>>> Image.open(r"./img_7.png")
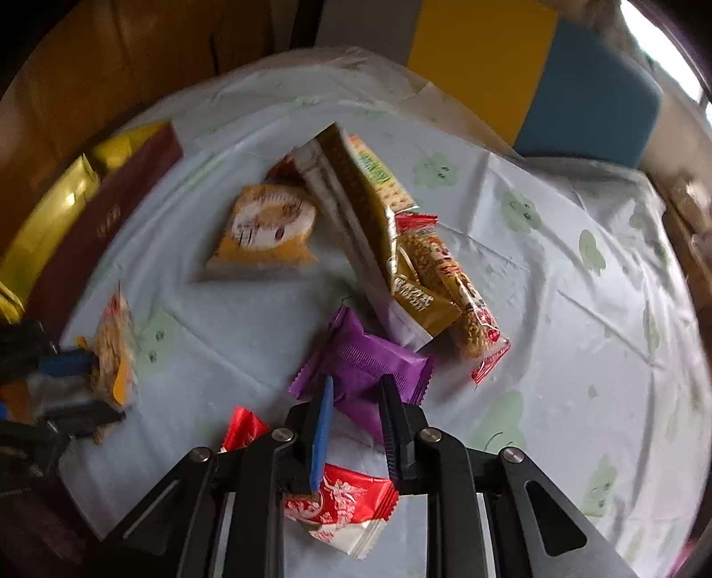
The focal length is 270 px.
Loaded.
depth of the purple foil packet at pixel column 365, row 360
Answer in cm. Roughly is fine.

13 centimetres

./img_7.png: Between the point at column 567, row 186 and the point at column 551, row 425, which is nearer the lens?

The point at column 551, row 425

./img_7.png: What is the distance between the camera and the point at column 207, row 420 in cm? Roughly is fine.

13 centimetres

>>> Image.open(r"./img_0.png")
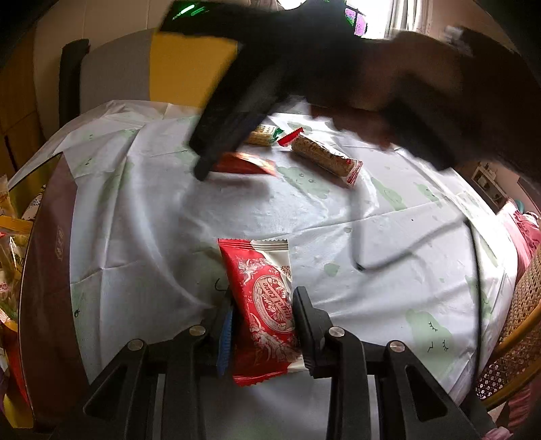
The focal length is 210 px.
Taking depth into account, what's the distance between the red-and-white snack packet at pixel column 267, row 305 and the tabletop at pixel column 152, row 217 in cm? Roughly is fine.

12 centimetres

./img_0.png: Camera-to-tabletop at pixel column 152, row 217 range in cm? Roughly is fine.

16 centimetres

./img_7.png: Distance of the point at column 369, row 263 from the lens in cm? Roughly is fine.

15 centimetres

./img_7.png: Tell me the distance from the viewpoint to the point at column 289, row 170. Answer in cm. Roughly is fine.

20 centimetres

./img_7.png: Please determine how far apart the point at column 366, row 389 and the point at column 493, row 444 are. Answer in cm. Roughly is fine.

9 centimetres

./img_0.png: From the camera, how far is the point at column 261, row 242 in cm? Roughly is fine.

14 centimetres

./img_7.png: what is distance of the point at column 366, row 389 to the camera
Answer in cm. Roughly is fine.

13 centimetres

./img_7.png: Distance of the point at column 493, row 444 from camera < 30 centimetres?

Yes

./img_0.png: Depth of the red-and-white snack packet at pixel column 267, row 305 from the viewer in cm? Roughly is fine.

10 centimetres

